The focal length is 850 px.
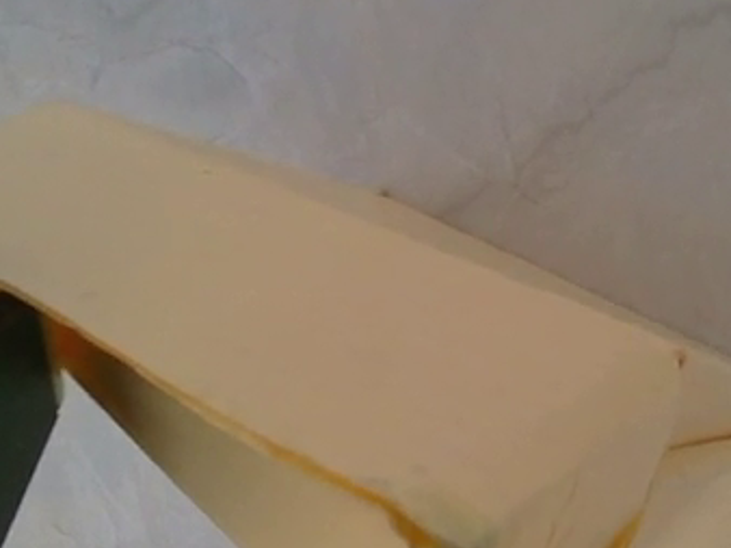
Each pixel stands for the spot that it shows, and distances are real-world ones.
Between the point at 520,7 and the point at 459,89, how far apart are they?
27mm

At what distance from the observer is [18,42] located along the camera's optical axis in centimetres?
42.0

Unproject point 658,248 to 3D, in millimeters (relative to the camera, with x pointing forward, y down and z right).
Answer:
(194, -6, 69)

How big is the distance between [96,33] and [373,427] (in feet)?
1.05

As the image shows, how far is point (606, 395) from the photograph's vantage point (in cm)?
9.3

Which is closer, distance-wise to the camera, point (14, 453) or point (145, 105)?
point (14, 453)

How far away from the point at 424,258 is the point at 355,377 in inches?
0.88

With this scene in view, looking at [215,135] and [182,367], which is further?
[215,135]

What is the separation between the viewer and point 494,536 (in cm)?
7.9

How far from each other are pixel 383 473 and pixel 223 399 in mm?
24

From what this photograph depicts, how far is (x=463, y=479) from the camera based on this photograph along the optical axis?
8.3 centimetres

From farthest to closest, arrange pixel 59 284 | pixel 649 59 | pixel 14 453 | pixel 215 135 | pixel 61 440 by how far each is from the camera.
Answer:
pixel 61 440, pixel 215 135, pixel 649 59, pixel 14 453, pixel 59 284

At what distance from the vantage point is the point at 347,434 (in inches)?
3.59

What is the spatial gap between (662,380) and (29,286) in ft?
0.30

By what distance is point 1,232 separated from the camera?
148mm

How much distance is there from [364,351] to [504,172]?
134mm

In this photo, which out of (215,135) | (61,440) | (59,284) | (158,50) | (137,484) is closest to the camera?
(59,284)

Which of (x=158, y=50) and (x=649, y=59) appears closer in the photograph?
(x=649, y=59)

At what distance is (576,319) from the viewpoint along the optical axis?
101mm

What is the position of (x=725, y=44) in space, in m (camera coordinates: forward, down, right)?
(0.183, -0.050, 0.079)

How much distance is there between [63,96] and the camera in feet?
1.28

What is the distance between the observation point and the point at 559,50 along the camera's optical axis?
21.4cm

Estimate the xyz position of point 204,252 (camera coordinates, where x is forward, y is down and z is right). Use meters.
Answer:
(0.128, -0.003, -0.023)
